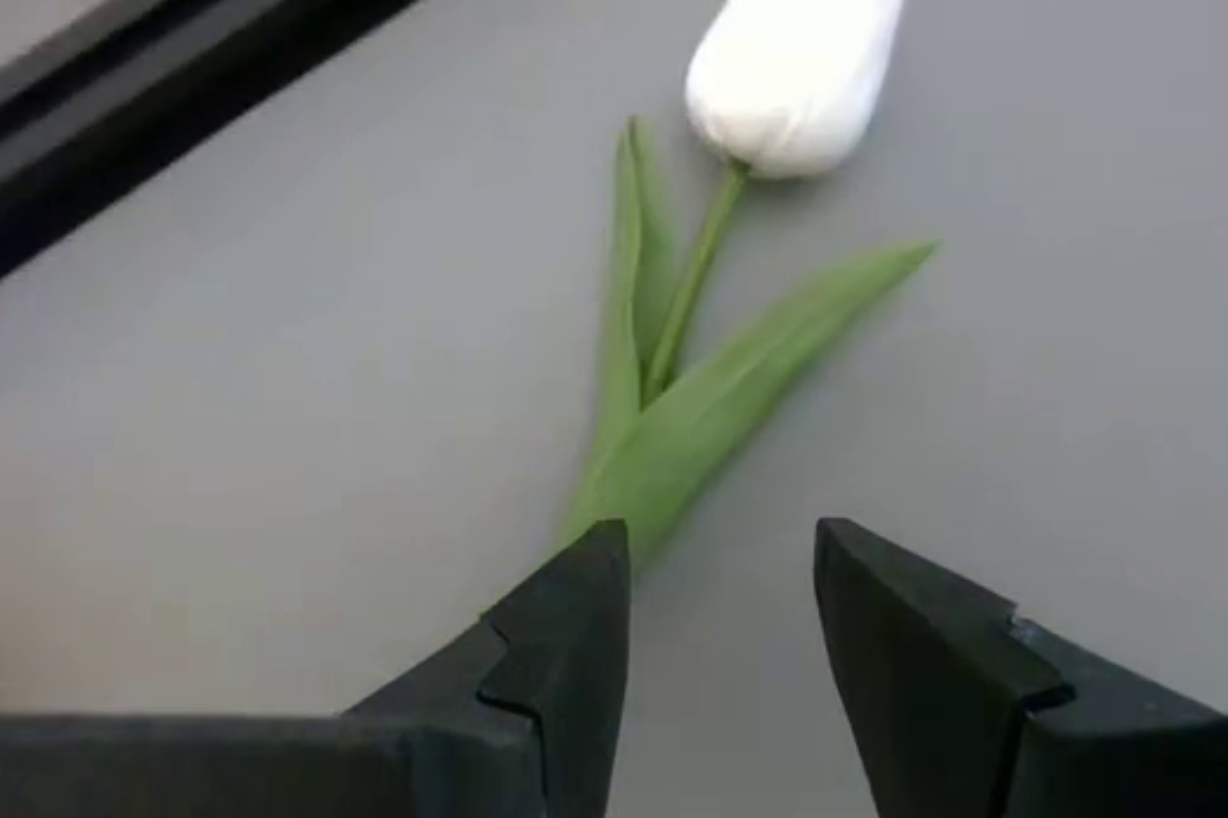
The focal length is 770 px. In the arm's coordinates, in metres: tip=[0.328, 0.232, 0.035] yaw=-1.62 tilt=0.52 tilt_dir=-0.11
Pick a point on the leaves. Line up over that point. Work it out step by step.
Leaves: at (692, 405)
Going straight down, the gripper lands at: (698, 567)
Error right in the image ≈ -0.002 m
Error up in the image ≈ 0.028 m
Image right, in the arm's axes = (cos(yaw), sin(yaw)) = (cos(-1.62), sin(-1.62)) = (-0.049, -0.999)
Image up, in the arm's axes = (-sin(yaw), cos(yaw)) = (0.999, -0.049)
Move = error right × image right + error up × image up = -0.002 × (-0.049, -0.999) + 0.028 × (0.999, -0.049) = (0.028, 0.001) m
Goal = tip + move = (0.328, 0.232) + (0.028, 0.001) = (0.356, 0.233) m
Distance to move = √(0.028² + 0.001²) = 0.028 m
Lined up before the move (within 0.02 m)? 0.028 ≥ 0.02, so no
